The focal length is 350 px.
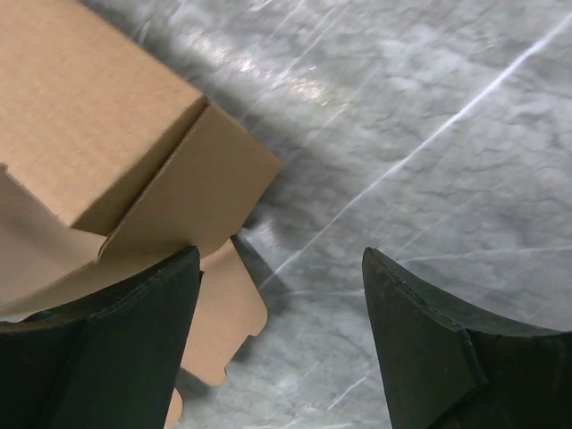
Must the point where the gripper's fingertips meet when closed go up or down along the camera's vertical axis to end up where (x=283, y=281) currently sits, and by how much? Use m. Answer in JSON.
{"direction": "down", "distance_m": 0.020}

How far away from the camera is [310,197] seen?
0.188 m

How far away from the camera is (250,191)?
0.169 metres

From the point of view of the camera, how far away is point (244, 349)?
0.210m

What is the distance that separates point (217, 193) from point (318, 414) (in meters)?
0.146

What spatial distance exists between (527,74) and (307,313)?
0.517 feet

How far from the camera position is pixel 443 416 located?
0.241 feet

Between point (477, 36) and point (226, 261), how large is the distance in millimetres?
168

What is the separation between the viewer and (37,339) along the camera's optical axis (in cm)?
5.7

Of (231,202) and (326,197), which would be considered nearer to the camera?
(231,202)

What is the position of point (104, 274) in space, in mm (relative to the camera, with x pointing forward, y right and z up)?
(119, -64, -21)

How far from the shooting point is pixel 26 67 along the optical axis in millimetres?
109

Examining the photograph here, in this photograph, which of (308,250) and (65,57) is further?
(308,250)

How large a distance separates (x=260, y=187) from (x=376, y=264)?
74 millimetres

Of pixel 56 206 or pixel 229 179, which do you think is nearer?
pixel 56 206

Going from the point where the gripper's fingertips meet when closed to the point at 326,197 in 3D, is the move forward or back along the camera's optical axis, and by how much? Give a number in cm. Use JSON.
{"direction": "forward", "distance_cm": 3.6}

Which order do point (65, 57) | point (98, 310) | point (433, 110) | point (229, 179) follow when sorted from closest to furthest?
1. point (98, 310)
2. point (65, 57)
3. point (229, 179)
4. point (433, 110)

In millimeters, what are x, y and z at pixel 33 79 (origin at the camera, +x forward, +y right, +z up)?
(108, -80, 41)

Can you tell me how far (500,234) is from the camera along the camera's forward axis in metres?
0.166

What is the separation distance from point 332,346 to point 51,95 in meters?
0.171

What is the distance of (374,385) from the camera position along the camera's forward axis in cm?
19.2

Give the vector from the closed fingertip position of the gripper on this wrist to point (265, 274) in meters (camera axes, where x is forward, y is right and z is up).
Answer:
(0.051, -0.010, -0.017)

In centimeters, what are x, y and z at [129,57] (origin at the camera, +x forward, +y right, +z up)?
(10.6, -5.0, 4.7)

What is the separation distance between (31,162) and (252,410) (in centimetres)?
18.5

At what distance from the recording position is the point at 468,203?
0.168 m

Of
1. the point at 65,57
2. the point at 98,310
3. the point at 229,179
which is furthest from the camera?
the point at 229,179

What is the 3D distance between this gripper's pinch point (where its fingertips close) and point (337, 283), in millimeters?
54
